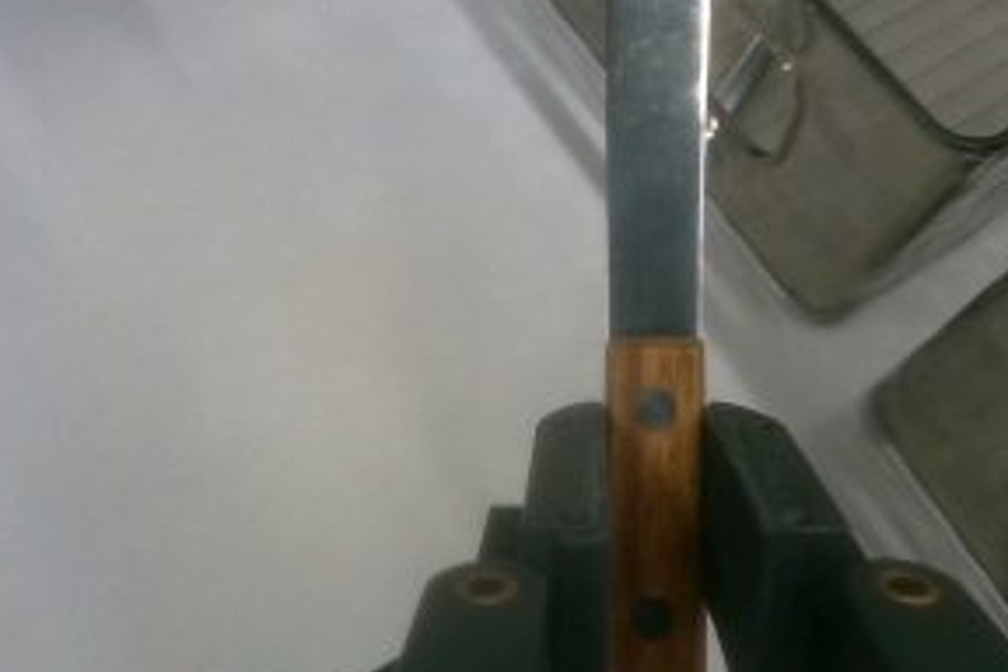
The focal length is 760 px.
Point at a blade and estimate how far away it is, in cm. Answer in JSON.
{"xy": [656, 166], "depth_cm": 8.9}
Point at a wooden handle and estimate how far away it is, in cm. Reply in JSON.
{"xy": [652, 519], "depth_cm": 8.7}
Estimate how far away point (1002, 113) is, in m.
0.231
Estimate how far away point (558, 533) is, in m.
0.071
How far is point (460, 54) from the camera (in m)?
0.227
